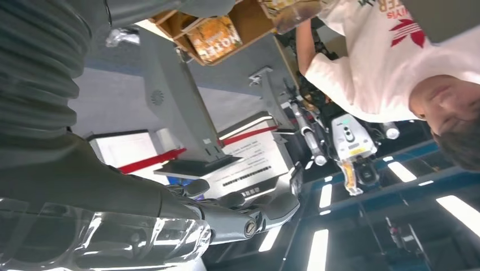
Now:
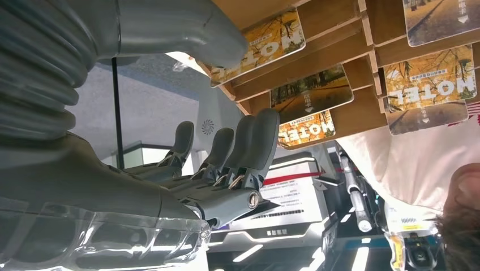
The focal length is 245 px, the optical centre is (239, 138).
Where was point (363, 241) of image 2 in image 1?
[326, 180]
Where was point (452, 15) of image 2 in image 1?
out of view
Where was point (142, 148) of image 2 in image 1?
[96, 139]
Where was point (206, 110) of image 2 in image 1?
[152, 81]
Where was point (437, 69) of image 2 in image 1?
out of view
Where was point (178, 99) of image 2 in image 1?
[121, 78]
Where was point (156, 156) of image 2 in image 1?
[113, 144]
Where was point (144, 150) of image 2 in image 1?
[99, 141]
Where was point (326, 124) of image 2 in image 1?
[233, 35]
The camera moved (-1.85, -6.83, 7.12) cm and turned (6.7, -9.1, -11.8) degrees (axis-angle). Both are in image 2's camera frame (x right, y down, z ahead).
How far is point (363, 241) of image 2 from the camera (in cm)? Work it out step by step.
Same point in image 1: (326, 180)
Lens distortion: small
Without the rotation = (326, 180) rotated by (-6.7, 9.1, 11.8) degrees = (361, 238)
Disparity in y = 238 - 241 = -3 px, too small to triangulate
Estimated depth ≈ 515.1 cm
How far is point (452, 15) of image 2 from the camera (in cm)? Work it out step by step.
Same point in image 1: out of view, so can't triangulate
Estimated depth ≈ 13.1 cm
